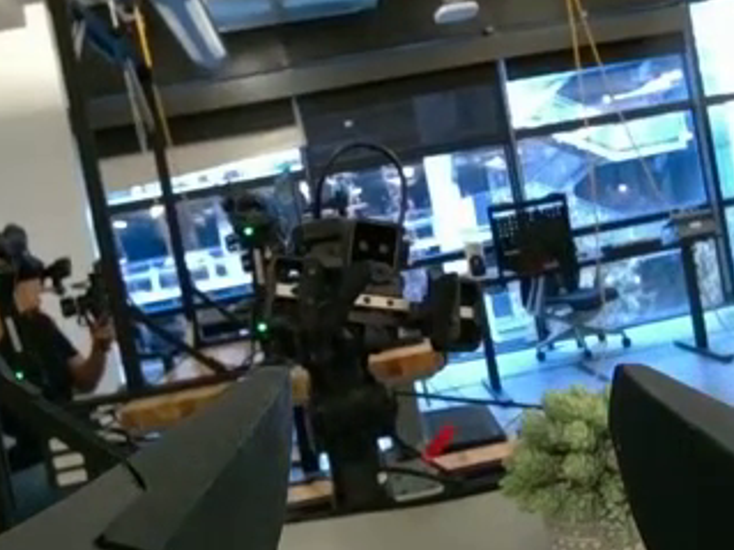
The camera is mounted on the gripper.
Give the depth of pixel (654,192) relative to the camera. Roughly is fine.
The z-distance from the camera to pixel (654,192) is 4.13 meters.
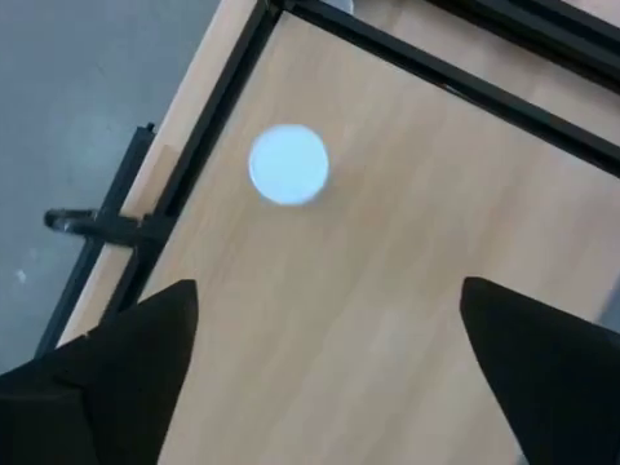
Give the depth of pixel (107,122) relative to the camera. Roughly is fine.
The z-distance from the camera to pixel (107,122) is 1.09 meters.
